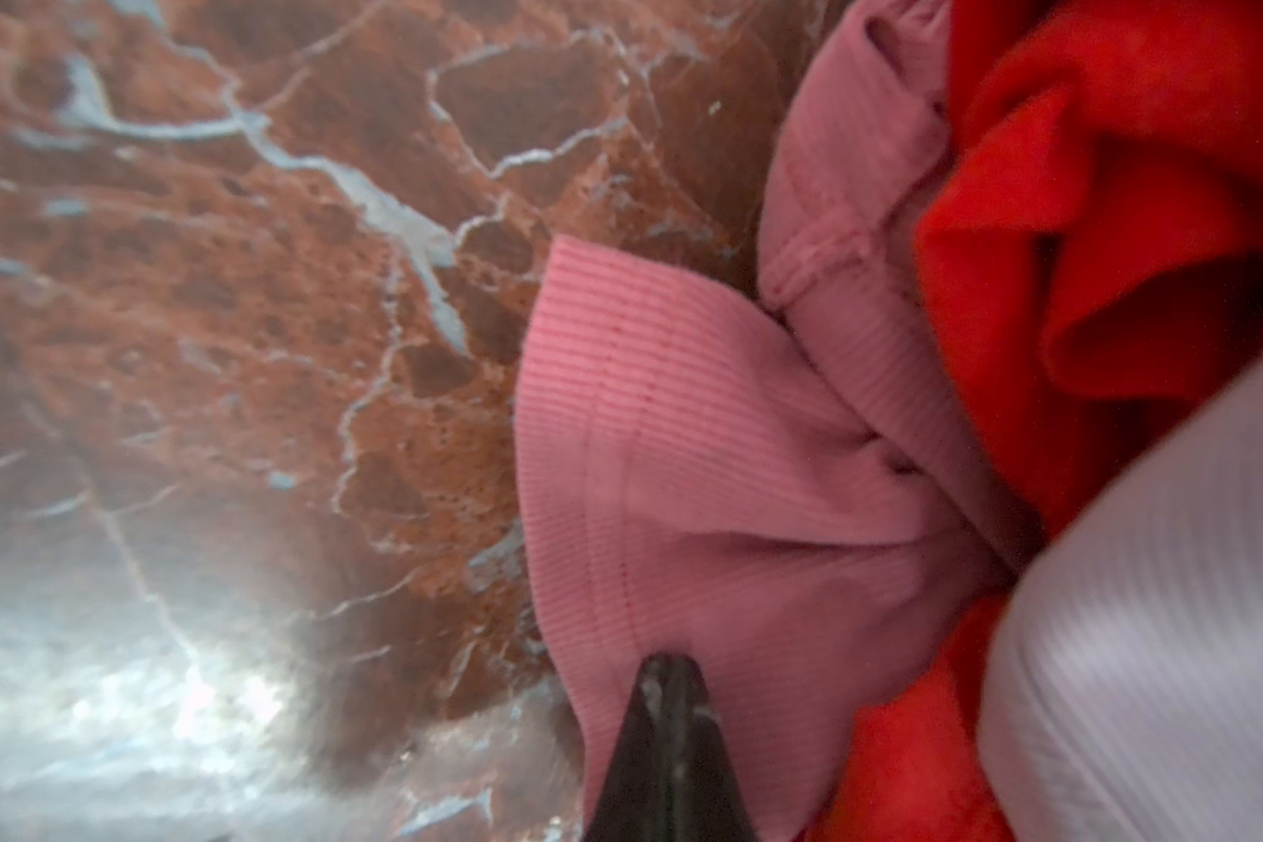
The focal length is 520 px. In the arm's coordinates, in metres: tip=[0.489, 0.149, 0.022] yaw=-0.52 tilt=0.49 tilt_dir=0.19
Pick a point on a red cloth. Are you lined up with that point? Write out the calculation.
Red cloth: at (1185, 85)
Spot straight below the gripper: (637, 648)
Gap right in the picture ≈ 0.018 m
Gap up in the picture ≈ 0.079 m
Picture right, in the arm's axes = (cos(yaw), sin(yaw)) = (cos(-0.52), sin(-0.52)) = (0.868, -0.497)
Picture up, in the arm's axes = (-sin(yaw), cos(yaw)) = (0.497, 0.868)
Move = gap right × picture right + gap up × picture up = 0.018 × (0.868, -0.497) + 0.079 × (0.497, 0.868) = (0.055, 0.060) m
Target = tip + move = (0.489, 0.149) + (0.055, 0.060) = (0.544, 0.209) m
Distance to move = √(0.055² + 0.060²) = 0.081 m
Lined up (within 0.02 m)? 0.081 ≥ 0.02, so no
